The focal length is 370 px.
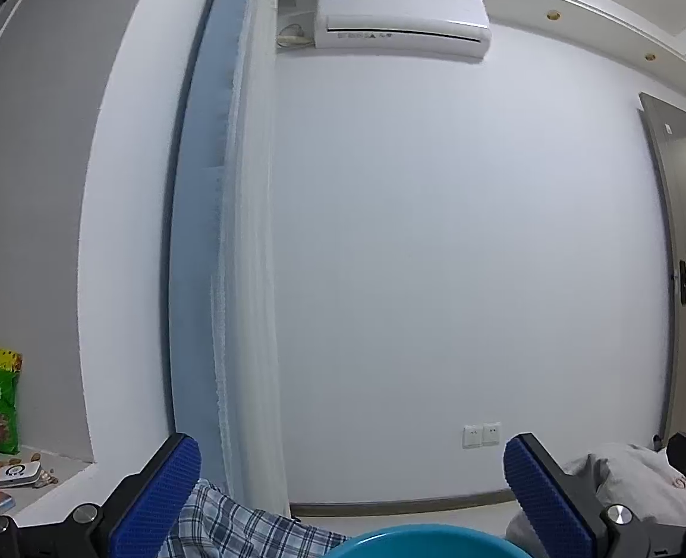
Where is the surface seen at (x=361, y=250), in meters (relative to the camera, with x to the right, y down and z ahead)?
(0.072, -0.113, 1.420)

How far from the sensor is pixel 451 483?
1.34m

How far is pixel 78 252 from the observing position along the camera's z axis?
514 mm

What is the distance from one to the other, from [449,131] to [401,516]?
1.67 m

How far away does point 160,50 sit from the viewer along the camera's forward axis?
72.8 cm

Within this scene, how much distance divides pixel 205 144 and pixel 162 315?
43.9 centimetres

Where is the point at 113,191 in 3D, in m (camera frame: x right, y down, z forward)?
(-0.459, -0.192, 0.618)

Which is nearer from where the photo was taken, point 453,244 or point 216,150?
point 216,150

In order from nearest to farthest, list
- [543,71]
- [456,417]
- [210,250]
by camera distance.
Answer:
[210,250]
[456,417]
[543,71]

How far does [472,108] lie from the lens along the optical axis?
4.800 ft

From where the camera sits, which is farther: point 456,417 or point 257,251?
point 456,417

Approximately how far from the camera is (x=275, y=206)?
4.725ft

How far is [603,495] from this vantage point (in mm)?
330

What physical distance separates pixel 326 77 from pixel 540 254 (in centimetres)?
121.7

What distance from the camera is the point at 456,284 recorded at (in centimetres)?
140.4

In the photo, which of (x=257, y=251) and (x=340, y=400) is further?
(x=340, y=400)

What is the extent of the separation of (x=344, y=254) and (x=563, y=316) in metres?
0.98

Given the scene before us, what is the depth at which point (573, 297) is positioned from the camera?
1390mm

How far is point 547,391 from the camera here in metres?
1.36

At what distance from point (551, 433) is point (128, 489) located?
1731mm

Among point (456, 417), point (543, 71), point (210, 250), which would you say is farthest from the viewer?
point (543, 71)

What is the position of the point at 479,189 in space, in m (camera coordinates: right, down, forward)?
(0.565, -0.388, 1.432)

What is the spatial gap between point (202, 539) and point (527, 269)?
1.47 m
